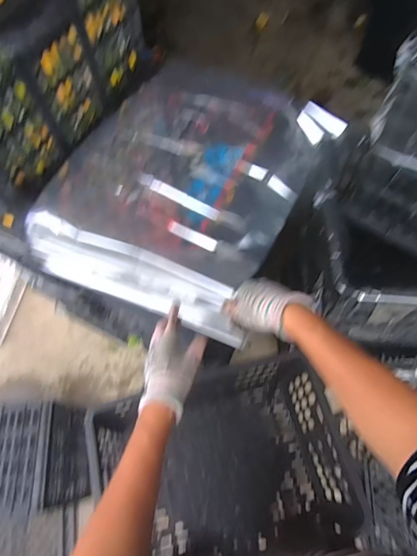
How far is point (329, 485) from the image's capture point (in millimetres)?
824

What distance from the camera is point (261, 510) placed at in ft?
2.92

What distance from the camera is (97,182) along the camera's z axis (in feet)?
2.33

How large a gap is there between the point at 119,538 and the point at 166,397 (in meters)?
0.14

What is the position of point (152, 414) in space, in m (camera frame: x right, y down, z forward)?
(-0.066, 0.160, 0.429)

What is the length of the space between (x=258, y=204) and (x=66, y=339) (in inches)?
43.74

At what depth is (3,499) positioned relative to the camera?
964 mm

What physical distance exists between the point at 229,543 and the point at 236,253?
0.74m

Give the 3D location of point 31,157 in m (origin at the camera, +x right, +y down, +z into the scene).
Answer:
(-0.327, -0.223, 0.672)

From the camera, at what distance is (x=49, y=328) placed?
1507 millimetres

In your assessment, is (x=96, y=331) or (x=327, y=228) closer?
(x=327, y=228)

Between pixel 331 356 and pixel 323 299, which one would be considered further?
pixel 323 299

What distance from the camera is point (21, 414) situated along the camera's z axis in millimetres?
1049

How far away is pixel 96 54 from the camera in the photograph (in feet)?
2.29

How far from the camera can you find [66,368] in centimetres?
143.7

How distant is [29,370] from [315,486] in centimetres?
112.2

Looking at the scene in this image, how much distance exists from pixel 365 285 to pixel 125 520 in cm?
78.4

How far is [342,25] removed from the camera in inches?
82.63

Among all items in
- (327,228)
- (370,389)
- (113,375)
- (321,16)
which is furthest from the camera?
(321,16)

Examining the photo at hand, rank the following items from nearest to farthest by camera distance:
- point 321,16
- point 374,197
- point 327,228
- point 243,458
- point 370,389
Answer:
point 370,389 < point 374,197 < point 327,228 < point 243,458 < point 321,16

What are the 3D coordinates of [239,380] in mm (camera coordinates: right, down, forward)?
(85, 285, 1009)

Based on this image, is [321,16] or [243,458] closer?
[243,458]

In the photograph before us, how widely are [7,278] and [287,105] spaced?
133.0cm
